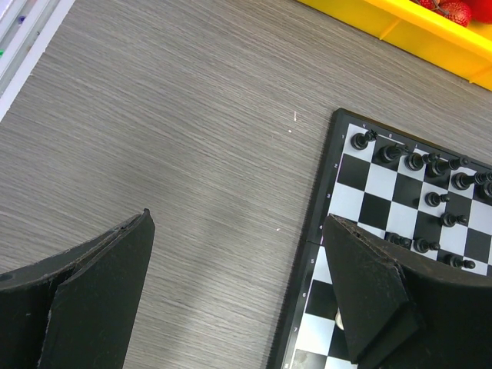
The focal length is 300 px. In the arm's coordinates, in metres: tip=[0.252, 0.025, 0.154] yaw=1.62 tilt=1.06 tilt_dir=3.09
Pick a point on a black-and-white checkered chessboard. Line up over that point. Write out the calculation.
Black-and-white checkered chessboard: pixel (377, 194)
Where the gripper would land: (213, 230)
Offset right in the image ≈ 0.161 m
Offset up in the image ≈ 0.036 m
Image right, in the arm's axes = (cos(yaw), sin(yaw)) = (cos(1.62), sin(1.62)) = (-0.049, 0.999)
Image up, in the arm's axes = (-sin(yaw), cos(yaw)) = (-0.999, -0.049)
Move = offset right × image right + offset up × image up = 0.161 × (-0.049, 0.999) + 0.036 × (-0.999, -0.049) = (-0.044, 0.159) m
Target = tip + move = (0.252, 0.025) + (-0.044, 0.159) = (0.208, 0.184) m
Distance to move = √((-0.044)² + 0.159²) = 0.165 m
Lined up to begin with (within 0.02 m)? 0.165 ≥ 0.02, so no
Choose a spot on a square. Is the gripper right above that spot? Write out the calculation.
Square: pixel (374, 211)
Where the gripper would land: (213, 230)
Offset right in the image ≈ 0.158 m
Offset up in the image ≈ 0.019 m
Image right, in the arm's axes = (cos(yaw), sin(yaw)) = (cos(1.62), sin(1.62)) = (-0.049, 0.999)
Image up, in the arm's axes = (-sin(yaw), cos(yaw)) = (-0.999, -0.049)
Move = offset right × image right + offset up × image up = 0.158 × (-0.049, 0.999) + 0.019 × (-0.999, -0.049) = (-0.027, 0.157) m
Target = tip + move = (0.252, 0.025) + (-0.027, 0.157) = (0.225, 0.182) m
Distance to move = √((-0.027)² + 0.157²) = 0.159 m
Lined up (within 0.02 m)? 0.159 ≥ 0.02, so no
